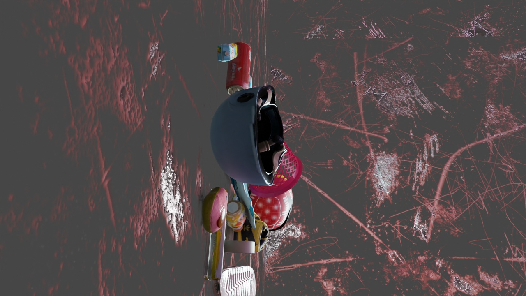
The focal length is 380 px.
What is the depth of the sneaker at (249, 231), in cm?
117.9
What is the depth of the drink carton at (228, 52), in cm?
99.5
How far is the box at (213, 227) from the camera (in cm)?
87.5
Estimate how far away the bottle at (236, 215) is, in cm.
106.7
